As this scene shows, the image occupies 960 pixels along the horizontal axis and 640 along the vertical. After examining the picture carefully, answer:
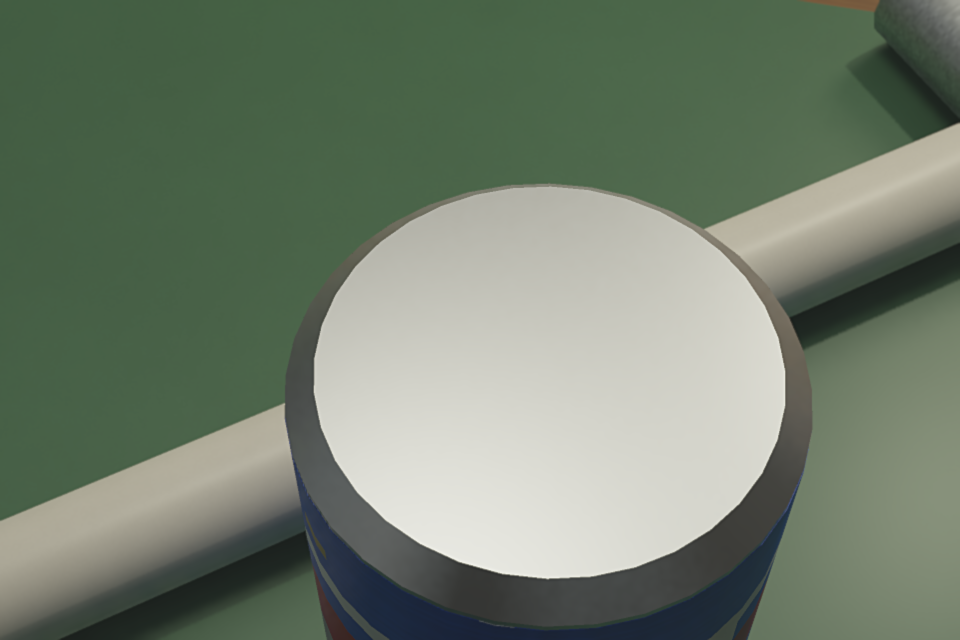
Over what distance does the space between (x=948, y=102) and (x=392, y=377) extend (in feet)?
0.75

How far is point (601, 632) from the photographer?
176 millimetres

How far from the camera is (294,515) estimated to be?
0.30 m

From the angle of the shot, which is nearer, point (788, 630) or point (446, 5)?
point (788, 630)

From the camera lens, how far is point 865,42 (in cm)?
39.6

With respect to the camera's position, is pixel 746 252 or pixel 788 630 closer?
pixel 788 630

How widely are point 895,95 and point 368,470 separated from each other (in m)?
0.25

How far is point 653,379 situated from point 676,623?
2.9cm

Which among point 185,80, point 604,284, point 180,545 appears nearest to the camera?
point 604,284

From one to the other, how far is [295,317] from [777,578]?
12.0 cm

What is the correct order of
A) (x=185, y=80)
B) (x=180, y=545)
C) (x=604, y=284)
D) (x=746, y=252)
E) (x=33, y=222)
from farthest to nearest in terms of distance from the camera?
(x=185, y=80) > (x=33, y=222) > (x=746, y=252) > (x=180, y=545) > (x=604, y=284)

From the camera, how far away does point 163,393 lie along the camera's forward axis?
33.3 cm

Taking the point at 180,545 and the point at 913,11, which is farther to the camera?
the point at 913,11

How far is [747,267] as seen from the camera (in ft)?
0.67

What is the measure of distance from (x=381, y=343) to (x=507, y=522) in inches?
1.16

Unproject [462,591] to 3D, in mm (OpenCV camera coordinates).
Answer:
(-2, 31, 174)

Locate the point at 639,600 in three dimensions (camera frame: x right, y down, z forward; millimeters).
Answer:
(18, 32, 174)

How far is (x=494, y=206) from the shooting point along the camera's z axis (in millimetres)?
205

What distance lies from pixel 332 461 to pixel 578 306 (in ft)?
0.12

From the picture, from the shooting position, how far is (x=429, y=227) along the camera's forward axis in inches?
7.97

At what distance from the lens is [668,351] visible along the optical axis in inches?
7.52

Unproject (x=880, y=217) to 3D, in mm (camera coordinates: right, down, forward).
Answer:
(86, -22, 331)

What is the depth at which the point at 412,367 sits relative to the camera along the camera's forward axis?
7.46 inches
